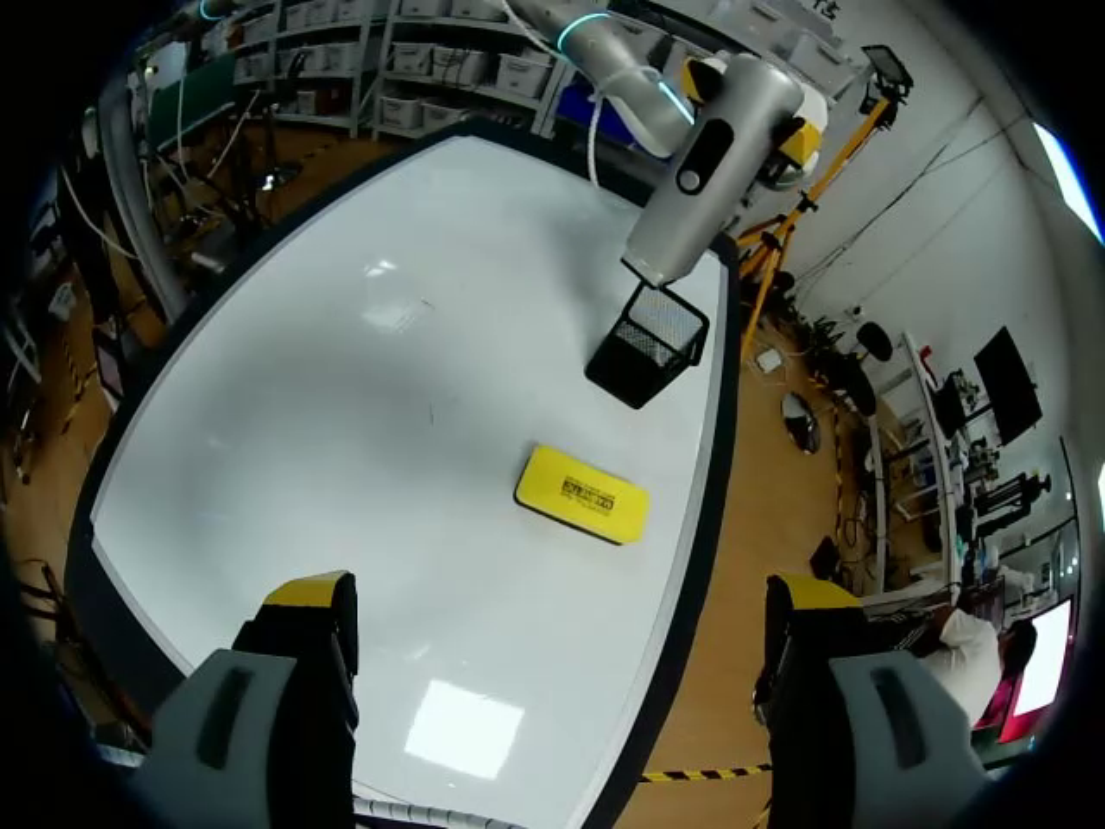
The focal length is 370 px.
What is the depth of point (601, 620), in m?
0.273
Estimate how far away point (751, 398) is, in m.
1.673
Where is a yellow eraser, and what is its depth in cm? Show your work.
Position in the image: (558, 487)
Opposite edges: (525, 471), (643, 523)
Span in pixels = sqrt((643 - 525)**2 + (523 - 471)**2) = 129 px
Real span ~ 10.8 cm
Distance = focal length * real span / span in pixels = 370 * 10.8 / 129 = 31.0 cm
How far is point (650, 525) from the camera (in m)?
0.324
